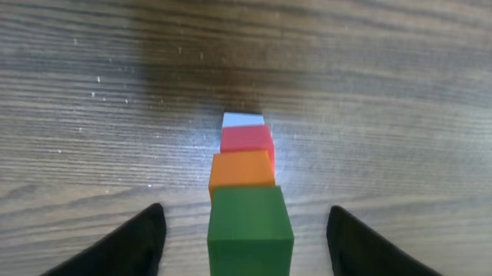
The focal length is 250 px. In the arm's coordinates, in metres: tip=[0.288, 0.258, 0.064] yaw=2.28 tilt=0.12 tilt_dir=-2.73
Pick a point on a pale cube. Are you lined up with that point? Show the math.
Pale cube: pixel (242, 119)
Where the gripper would land: (245, 217)
Gap right in the picture: about -0.001 m
Gap up in the picture: about 0.018 m
Picture right, in the arm's axes = (cos(yaw), sin(yaw)) = (cos(2.28), sin(2.28)) = (-0.651, 0.759)
Picture up, in the arm's axes = (-sin(yaw), cos(yaw)) = (-0.759, -0.651)
Move = gap right * picture right + gap up * picture up = -0.001 * (-0.651, 0.759) + 0.018 * (-0.759, -0.651) = (-0.013, -0.012) m
Target = tip + move = (0.288, 0.258) + (-0.013, -0.012) = (0.275, 0.246) m
Distance to move = sqrt((-0.013)^2 + (-0.012)^2) = 0.018 m
Lined up (within 0.02 m)? 0.018 < 0.02, so yes
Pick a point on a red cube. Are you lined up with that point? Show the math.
Red cube: pixel (246, 138)
Where the gripper would land: (245, 217)
Gap right in the picture: about 0.001 m
Gap up in the picture: about 0.019 m
Picture right, in the arm's axes = (cos(yaw), sin(yaw)) = (cos(2.28), sin(2.28)) = (-0.651, 0.759)
Picture up, in the arm's axes = (-sin(yaw), cos(yaw)) = (-0.759, -0.651)
Move = gap right * picture right + gap up * picture up = 0.001 * (-0.651, 0.759) + 0.019 * (-0.759, -0.651) = (-0.015, -0.012) m
Target = tip + move = (0.288, 0.258) + (-0.015, -0.012) = (0.273, 0.246) m
Distance to move = sqrt((-0.015)^2 + (-0.012)^2) = 0.019 m
Lined up (within 0.02 m)? 0.019 < 0.02, so yes
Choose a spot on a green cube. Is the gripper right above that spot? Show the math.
Green cube: pixel (250, 225)
Where the gripper would land: (245, 217)
Gap right in the picture: about 0.001 m
Gap up in the picture: about 0.011 m (measured in the arm's xy plane; from this camera angle, the point appears below the landing spot)
Picture right, in the arm's axes = (cos(yaw), sin(yaw)) = (cos(2.28), sin(2.28)) = (-0.651, 0.759)
Picture up, in the arm's axes = (-sin(yaw), cos(yaw)) = (-0.759, -0.651)
Move = gap right * picture right + gap up * picture up = 0.001 * (-0.651, 0.759) + 0.011 * (-0.759, -0.651) = (-0.009, -0.006) m
Target = tip + move = (0.288, 0.258) + (-0.009, -0.006) = (0.279, 0.252) m
Distance to move = sqrt((-0.009)^2 + (-0.006)^2) = 0.011 m
Lined up (within 0.02 m)? 0.011 < 0.02, so yes
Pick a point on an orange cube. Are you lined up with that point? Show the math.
Orange cube: pixel (242, 169)
Where the gripper would land: (245, 217)
Gap right in the picture: about -0.001 m
Gap up in the picture: about 0.016 m
Picture right, in the arm's axes = (cos(yaw), sin(yaw)) = (cos(2.28), sin(2.28)) = (-0.651, 0.759)
Picture up, in the arm's axes = (-sin(yaw), cos(yaw)) = (-0.759, -0.651)
Move = gap right * picture right + gap up * picture up = -0.001 * (-0.651, 0.759) + 0.016 * (-0.759, -0.651) = (-0.011, -0.011) m
Target = tip + move = (0.288, 0.258) + (-0.011, -0.011) = (0.277, 0.247) m
Distance to move = sqrt((-0.011)^2 + (-0.011)^2) = 0.016 m
Lined up (within 0.02 m)? 0.016 < 0.02, so yes
